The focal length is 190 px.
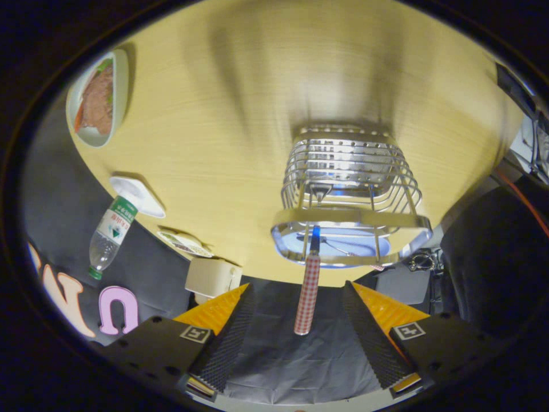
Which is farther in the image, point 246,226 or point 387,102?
point 246,226

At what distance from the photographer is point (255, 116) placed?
0.150m

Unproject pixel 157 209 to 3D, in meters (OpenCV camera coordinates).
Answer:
(-0.251, 0.004, 0.344)

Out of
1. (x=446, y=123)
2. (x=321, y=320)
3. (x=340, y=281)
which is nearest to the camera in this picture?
(x=446, y=123)

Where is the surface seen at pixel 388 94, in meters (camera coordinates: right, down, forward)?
(0.080, -0.100, 0.098)

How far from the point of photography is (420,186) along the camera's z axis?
163mm

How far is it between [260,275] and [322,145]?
0.685 metres

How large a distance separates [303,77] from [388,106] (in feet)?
0.232

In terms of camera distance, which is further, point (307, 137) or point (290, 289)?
point (290, 289)

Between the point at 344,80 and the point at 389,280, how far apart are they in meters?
1.119

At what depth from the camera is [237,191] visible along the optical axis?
0.826ft

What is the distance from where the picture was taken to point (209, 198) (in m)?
0.282

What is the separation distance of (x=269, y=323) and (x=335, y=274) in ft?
1.793

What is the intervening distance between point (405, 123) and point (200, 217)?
358mm

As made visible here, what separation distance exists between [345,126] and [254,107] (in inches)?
3.14

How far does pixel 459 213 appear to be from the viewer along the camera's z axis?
0.562 ft

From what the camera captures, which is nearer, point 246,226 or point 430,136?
point 430,136

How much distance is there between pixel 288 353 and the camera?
65.2cm

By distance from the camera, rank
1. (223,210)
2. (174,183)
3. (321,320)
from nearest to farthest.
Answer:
(174,183) < (223,210) < (321,320)

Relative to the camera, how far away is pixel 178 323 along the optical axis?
0.220 ft

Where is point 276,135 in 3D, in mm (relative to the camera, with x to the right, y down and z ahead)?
(0, -75, 164)

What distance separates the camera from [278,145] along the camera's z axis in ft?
0.570

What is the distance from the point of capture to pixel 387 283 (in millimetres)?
833
